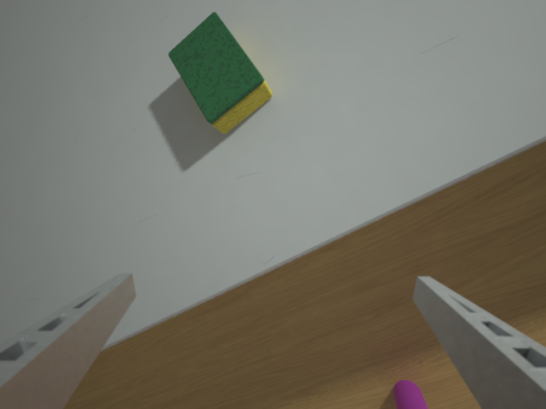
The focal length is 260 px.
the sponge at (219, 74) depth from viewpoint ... 237 millimeters
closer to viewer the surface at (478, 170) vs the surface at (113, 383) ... The surface at (478, 170)
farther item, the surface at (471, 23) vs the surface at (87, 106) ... The surface at (87, 106)
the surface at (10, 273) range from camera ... 335 millimeters
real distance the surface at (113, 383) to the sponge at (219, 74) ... 1600 millimeters
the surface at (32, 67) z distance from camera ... 382 millimeters
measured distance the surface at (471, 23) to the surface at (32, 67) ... 539 millimeters
